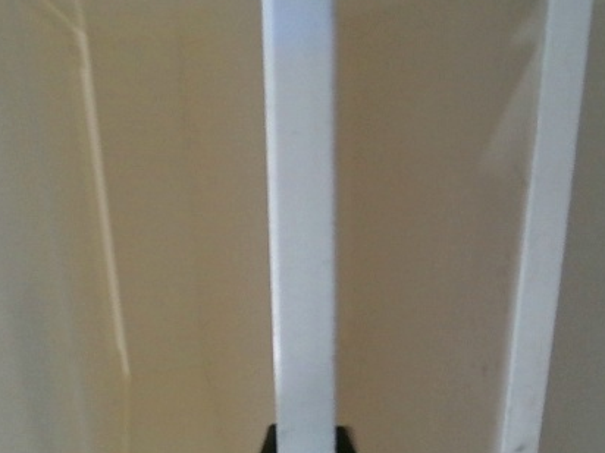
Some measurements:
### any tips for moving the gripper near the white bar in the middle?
go slow, don't bump it

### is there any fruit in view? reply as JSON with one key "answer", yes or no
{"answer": "no"}

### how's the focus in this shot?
soft and blurry

### Tell me the distance from the viewpoint to point (x=207, y=56). Report lengths in centimetres.
~34.7 centimetres

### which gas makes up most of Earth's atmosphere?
nitrogen

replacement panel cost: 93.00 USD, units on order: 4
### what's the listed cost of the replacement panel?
93.00 USD

